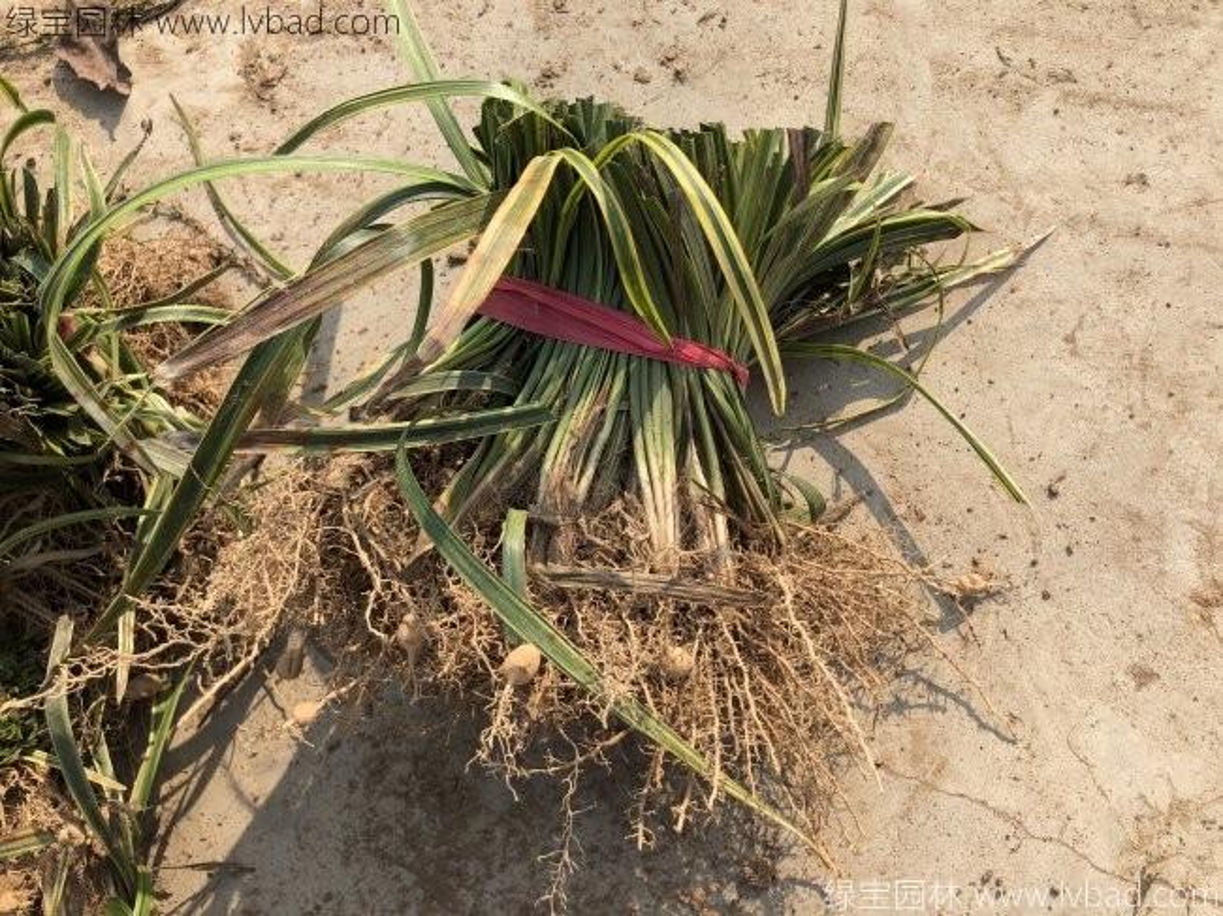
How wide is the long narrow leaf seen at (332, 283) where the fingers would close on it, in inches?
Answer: 0.6 inches.
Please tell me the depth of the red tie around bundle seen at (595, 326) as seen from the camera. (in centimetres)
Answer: 64.6 centimetres.
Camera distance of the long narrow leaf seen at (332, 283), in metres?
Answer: 0.590 metres.
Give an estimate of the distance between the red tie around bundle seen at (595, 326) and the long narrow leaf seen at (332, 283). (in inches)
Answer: 4.6 inches.
